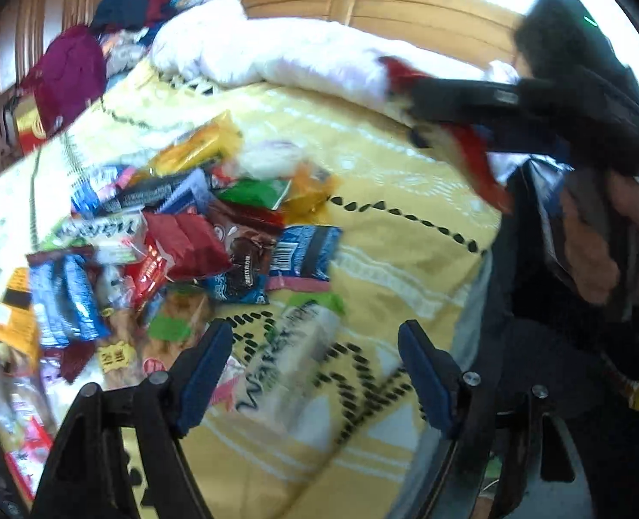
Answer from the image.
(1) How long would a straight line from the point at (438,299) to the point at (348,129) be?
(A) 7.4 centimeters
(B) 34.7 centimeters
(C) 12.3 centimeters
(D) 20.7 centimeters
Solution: B
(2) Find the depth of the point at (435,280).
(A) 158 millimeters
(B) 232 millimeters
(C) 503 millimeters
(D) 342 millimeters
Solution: B
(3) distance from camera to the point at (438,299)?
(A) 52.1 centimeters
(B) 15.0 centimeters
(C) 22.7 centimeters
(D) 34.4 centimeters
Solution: C
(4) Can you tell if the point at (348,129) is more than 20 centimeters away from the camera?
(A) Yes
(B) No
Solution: A
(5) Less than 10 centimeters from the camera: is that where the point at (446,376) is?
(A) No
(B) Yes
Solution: B
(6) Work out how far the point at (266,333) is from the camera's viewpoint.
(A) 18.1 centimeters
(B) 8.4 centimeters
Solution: A
